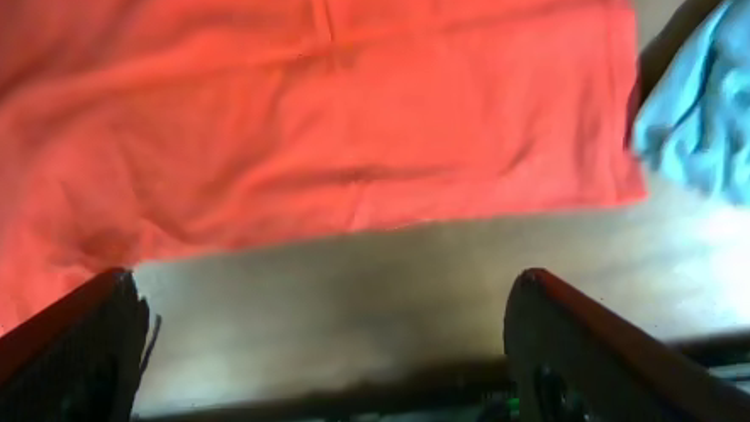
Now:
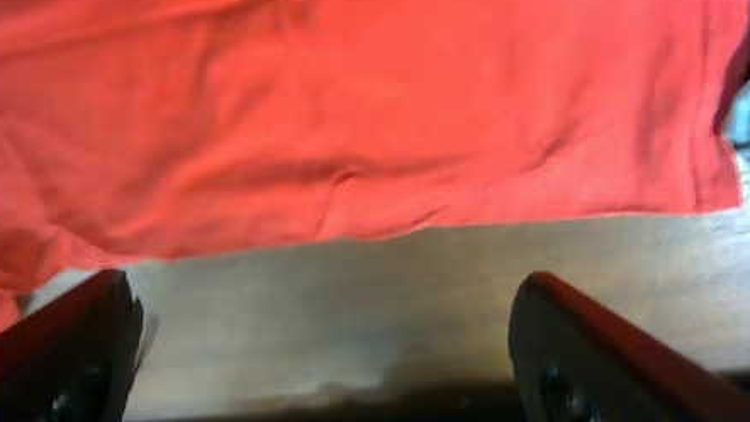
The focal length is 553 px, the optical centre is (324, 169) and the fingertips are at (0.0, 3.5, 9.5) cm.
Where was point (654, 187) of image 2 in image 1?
[589, 186]
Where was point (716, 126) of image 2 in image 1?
[625, 144]
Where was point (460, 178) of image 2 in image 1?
[455, 181]
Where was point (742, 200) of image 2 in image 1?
[646, 193]
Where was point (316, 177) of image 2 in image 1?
[351, 180]
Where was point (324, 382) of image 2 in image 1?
[343, 366]
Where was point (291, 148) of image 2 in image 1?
[333, 159]
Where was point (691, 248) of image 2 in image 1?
[617, 233]
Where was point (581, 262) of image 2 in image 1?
[545, 248]
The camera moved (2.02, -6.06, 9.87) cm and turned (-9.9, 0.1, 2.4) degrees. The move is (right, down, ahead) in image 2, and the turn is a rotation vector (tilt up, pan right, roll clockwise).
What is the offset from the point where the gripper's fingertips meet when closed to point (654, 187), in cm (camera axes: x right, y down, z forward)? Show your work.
Same point in image 1: (589, 186)
Lens distortion: small
Without the rotation = (589, 186) rotated by (9.9, -0.1, -2.4) degrees = (589, 79)
Shift in y = 79 - 187 = -108 px
Pixels from centre = 79 - 169 = -90 px
Depth = (focal length * move down - pixels from centre * move ahead) / shift = (553 * (-6.06) - (-90) * 9.87) / (-108) = (-3351.18 - (-888.3)) / (-108) = -2462.88 / (-108) = 22.8 cm
Right of the camera = (x - centre x) * depth / focal length = (654 - 324) * 22.8 / 553 = 13.6 cm
Down from the camera = (y - centre y) * depth / focal length = (187 - 169) * 22.8 / 553 = 0.7 cm
Offset = (right, down, depth) - fingertips = (13.6, 0.7, 22.8) - (0.0, 3.5, 9.5) = (13.6, -2.8, 13.3) cm
Would the fingertips close on that exact spot? no
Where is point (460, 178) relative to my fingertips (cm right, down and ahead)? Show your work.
Same point in image 1: (455, 181)
Lens distortion: small
Without the rotation = (455, 181) rotated by (9.9, -0.1, -2.4) degrees = (454, 79)
Shift in y = 79 - 178 = -99 px
Pixels from centre = 79 - 169 = -90 px
Depth = (focal length * move down - pixels from centre * move ahead) / shift = (553 * (-6.06) - (-90) * 9.87) / (-99) = (-3351.18 - (-888.3)) / (-99) = -2462.88 / (-99) = 24.9 cm
Right of the camera = (x - centre x) * depth / focal length = (460 - 324) * 24.9 / 553 = 6.1 cm
Down from the camera = (y - centre y) * depth / focal length = (178 - 169) * 24.9 / 553 = 0.4 cm
Offset = (right, down, depth) - fingertips = (6.1, 0.4, 24.9) - (0.0, 3.5, 9.5) = (6.1, -3.1, 15.4) cm
Would the fingertips close on that exact spot? no
